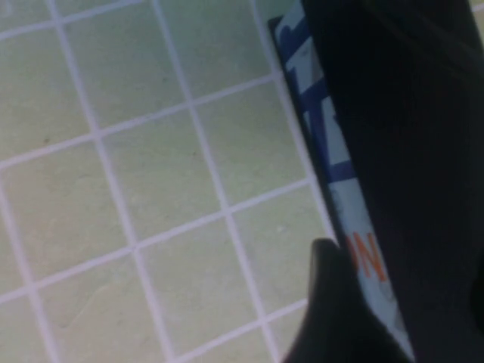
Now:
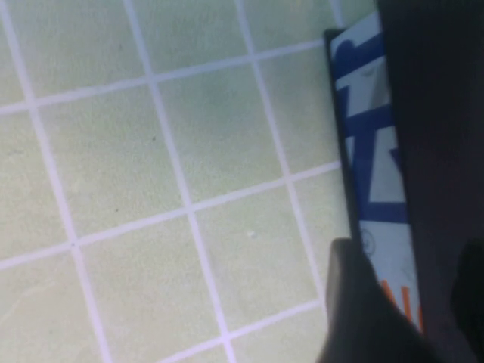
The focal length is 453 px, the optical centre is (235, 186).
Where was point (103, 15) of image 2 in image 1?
[147, 54]
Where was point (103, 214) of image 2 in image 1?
[156, 220]
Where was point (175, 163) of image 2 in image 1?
[212, 174]
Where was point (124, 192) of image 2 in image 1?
[172, 201]
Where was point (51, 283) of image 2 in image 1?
[118, 279]
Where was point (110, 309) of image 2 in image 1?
[167, 299]
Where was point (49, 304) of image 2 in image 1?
[118, 296]
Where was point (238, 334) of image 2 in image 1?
[274, 316]
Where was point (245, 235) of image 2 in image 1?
[276, 232]
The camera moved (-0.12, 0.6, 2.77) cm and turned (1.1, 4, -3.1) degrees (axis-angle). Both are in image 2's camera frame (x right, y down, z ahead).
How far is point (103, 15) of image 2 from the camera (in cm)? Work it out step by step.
Same point in image 1: (147, 54)
Lens distortion: small
With the camera's turn undone = (147, 54) rotated by (-1.1, -4, 3.1) degrees = (121, 56)
Parallax in y = 56 − 15 = 41 px
Pixels from centre = 56 − 186 = -130 px
Depth = (focal length × move down − pixels from centre × move ahead) ÷ parallax = (453 × 0.6 − (-130) × 2.77) ÷ 41 = (271.8 − (-360.1)) ÷ 41 = 631.9 ÷ 41 = 15.4 cm
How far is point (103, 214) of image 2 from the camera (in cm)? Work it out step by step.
Same point in image 1: (156, 220)
Lens distortion: small
With the camera's turn undone = (156, 220) rotated by (-1.1, -4, 3.1) degrees = (121, 224)
Parallax in x = 121 − 103 = 18 px
Pixels from centre = 121 − 235 = -114 px
Depth = (focal length × move right − pixels from centre × move ahead) ÷ parallax = (453 × (-0.12) − (-114) × 2.77) ÷ 18 = (-54.36 − (-315.78)) ÷ 18 = 261.42 ÷ 18 = 14.5 cm
